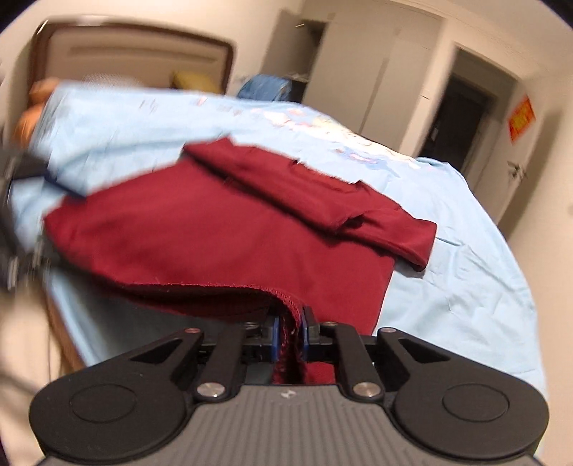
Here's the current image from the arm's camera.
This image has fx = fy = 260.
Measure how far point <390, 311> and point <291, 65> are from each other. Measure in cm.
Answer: 381.3 cm or so.
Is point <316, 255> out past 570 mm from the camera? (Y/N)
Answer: N
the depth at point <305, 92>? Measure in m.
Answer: Looks like 2.966 m.
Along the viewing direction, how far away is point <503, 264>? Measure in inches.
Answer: Depth: 18.8 in.
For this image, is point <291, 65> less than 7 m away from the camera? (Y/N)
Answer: Y
